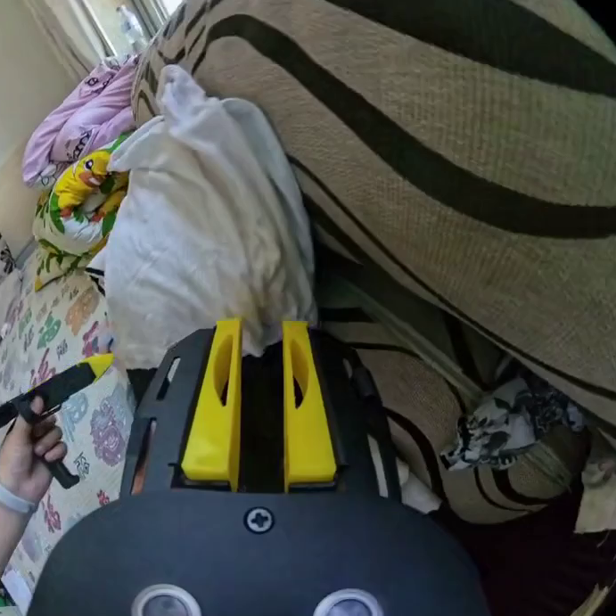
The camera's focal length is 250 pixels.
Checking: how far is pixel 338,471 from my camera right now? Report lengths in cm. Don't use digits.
Six centimetres.
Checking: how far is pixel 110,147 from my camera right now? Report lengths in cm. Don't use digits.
Forty-eight centimetres.
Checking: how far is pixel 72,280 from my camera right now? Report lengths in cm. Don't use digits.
Sixty-nine centimetres.
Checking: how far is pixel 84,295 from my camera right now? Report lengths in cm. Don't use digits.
Sixty-three centimetres.
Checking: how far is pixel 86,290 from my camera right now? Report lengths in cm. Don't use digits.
Sixty-four centimetres.
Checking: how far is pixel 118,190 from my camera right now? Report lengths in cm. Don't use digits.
Fifty-eight centimetres.
